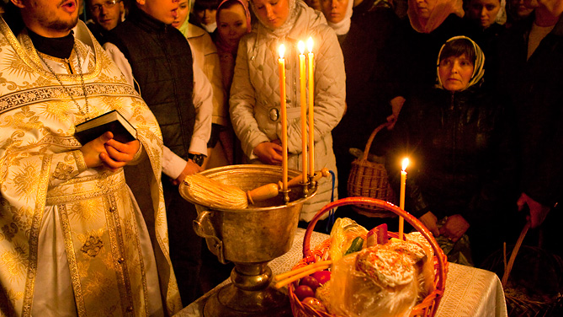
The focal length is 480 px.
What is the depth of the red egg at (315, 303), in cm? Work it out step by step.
Endpoints: (303, 299), (326, 311)
Actual size ≈ 6.2 cm
Size in pixels = √((326 - 303)² + (311 - 299)²) = 26 px
Distance = focal length · actual size / size in pixels = 480 · 6.2 / 26 = 114.5 cm
